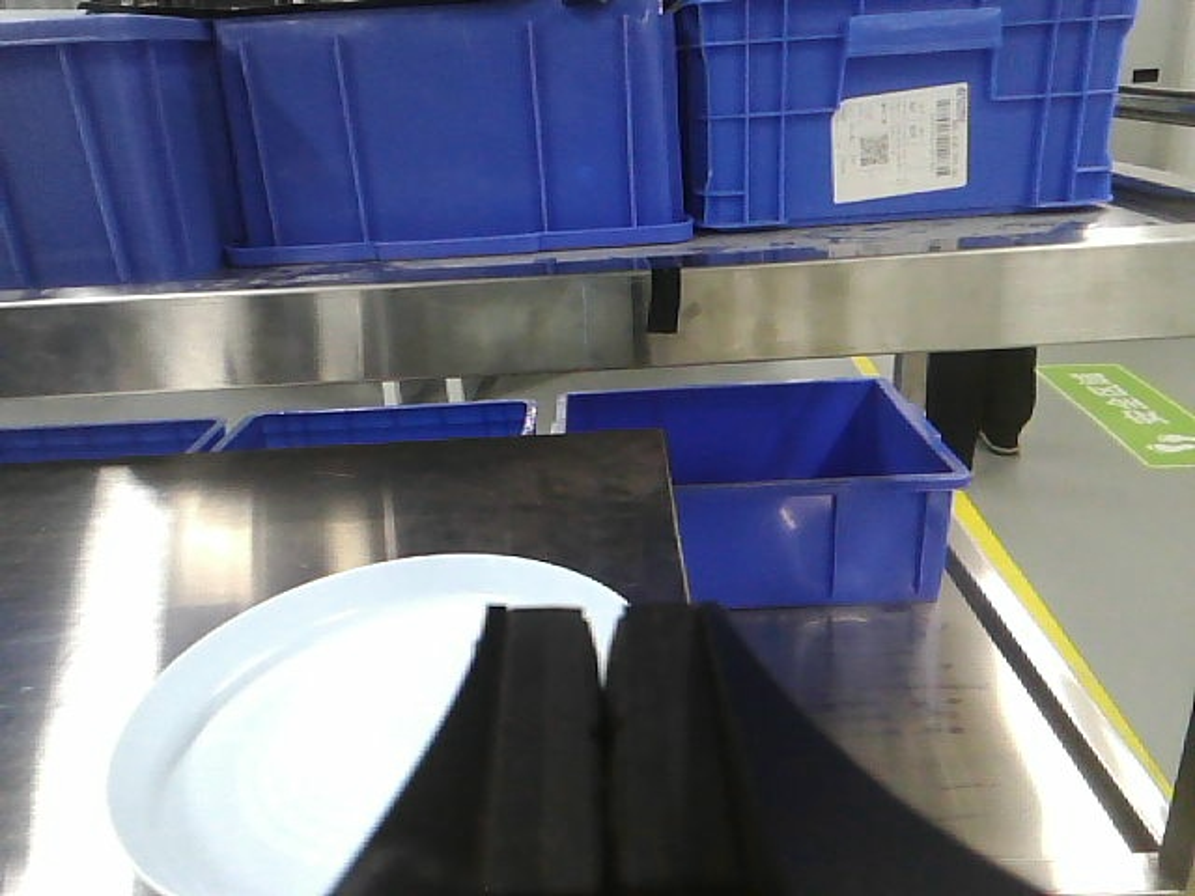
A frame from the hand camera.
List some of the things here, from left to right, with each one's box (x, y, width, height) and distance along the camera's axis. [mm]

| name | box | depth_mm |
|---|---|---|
| blue plastic crate | [0, 15, 241, 274] | 592 |
| white plate | [108, 554, 518, 342] | 318 |
| blue plastic crate | [215, 0, 478, 265] | 667 |
| blue plastic crate | [560, 379, 409, 228] | 1067 |
| blue plastic crate | [678, 0, 459, 230] | 656 |

